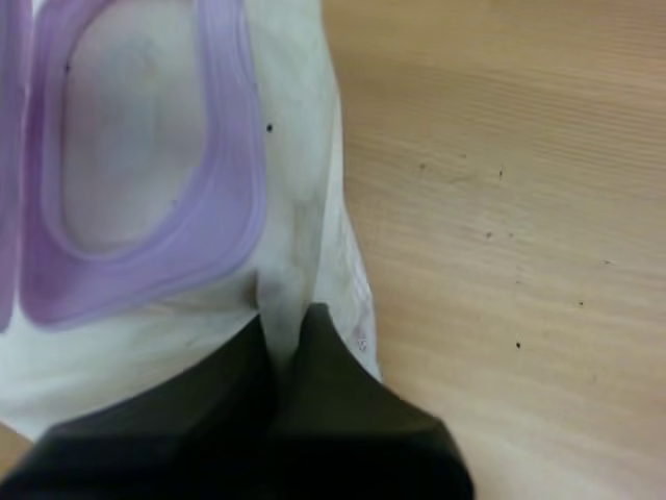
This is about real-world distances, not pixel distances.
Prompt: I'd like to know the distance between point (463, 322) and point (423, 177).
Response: Just about 6.4cm.

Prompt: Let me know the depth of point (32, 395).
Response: Roughly 15.7cm.

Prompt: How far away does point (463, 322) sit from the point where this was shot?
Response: Close to 15.1cm.

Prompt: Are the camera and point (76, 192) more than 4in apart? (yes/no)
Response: Yes.

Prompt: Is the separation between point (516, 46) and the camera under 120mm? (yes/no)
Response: No.

